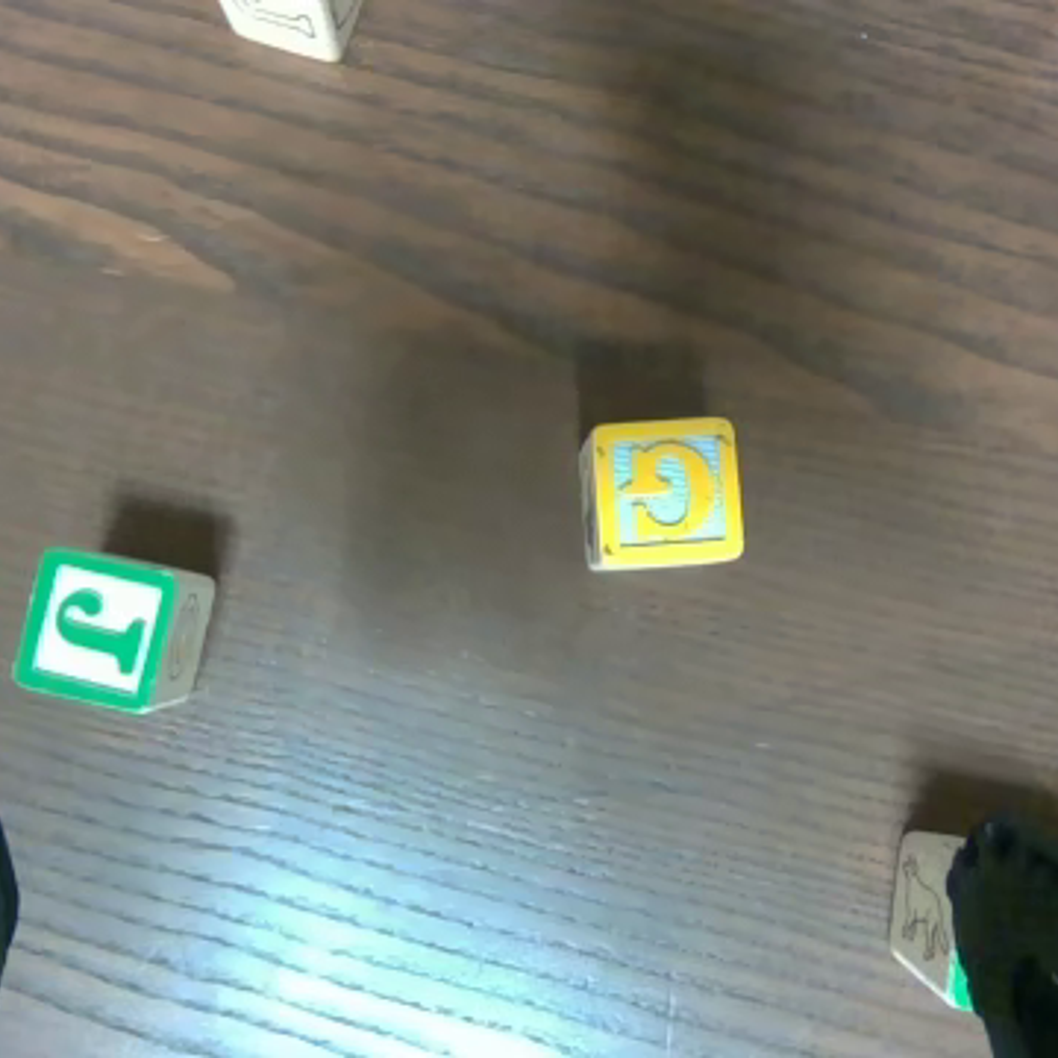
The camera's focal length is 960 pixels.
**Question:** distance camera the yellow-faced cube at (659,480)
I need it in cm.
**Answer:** Looking through the camera, the yellow-faced cube at (659,480) is about 20.2cm away.

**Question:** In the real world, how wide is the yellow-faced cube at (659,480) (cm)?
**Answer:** The physical width of the yellow-faced cube at (659,480) comes out to 3.3cm.

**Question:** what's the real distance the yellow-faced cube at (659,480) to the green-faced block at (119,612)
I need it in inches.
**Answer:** The segment joining the yellow-faced cube at (659,480) and the green-faced block at (119,612) has a length of 4.6in.

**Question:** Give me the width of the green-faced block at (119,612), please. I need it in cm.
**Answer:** For the green-faced block at (119,612), the width is 3.8cm.

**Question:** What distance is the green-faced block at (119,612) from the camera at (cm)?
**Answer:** The green-faced block at (119,612) sits 20.2cm from the camera.

